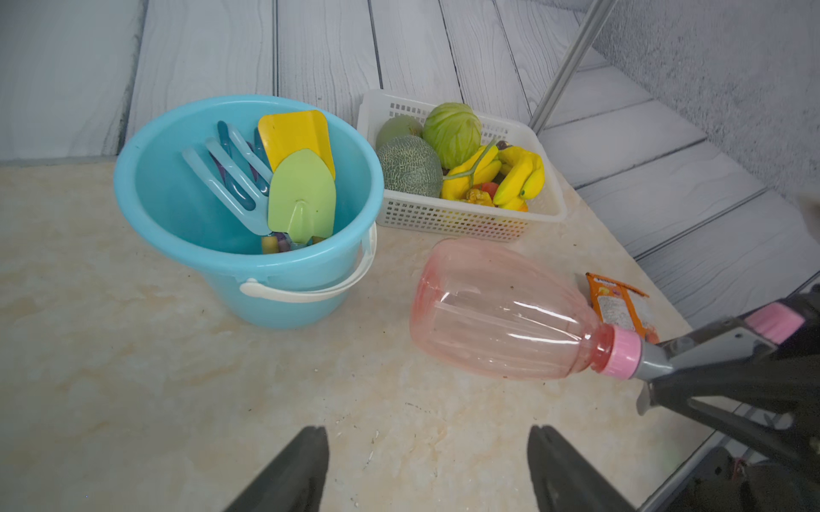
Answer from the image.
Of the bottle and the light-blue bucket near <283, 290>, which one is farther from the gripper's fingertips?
The light-blue bucket
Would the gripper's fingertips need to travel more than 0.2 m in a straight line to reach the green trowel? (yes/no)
Yes
